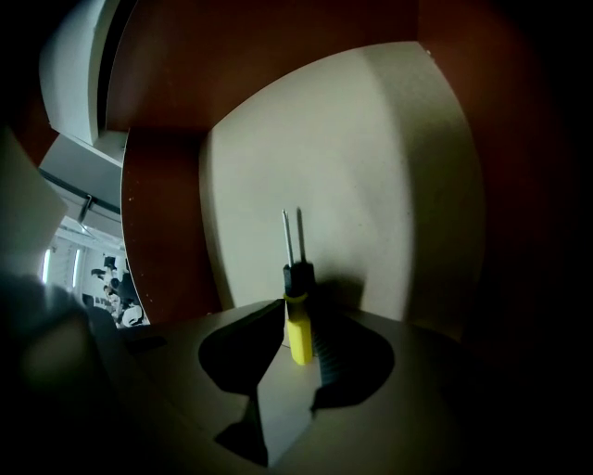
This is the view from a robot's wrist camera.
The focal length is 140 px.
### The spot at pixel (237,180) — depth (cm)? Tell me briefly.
The estimated depth of the spot at pixel (237,180) from the camera is 12.3 cm.

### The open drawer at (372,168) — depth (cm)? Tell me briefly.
The estimated depth of the open drawer at (372,168) from the camera is 7.1 cm.

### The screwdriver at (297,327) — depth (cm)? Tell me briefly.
The estimated depth of the screwdriver at (297,327) from the camera is 10.1 cm.

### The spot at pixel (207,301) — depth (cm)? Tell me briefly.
The estimated depth of the spot at pixel (207,301) from the camera is 16.4 cm.

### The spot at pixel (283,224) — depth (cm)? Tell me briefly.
The estimated depth of the spot at pixel (283,224) from the camera is 10.5 cm.

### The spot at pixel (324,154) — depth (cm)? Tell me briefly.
The estimated depth of the spot at pixel (324,154) from the camera is 8.2 cm.

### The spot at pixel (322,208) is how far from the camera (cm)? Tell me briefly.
The depth of the spot at pixel (322,208) is 8.9 cm.

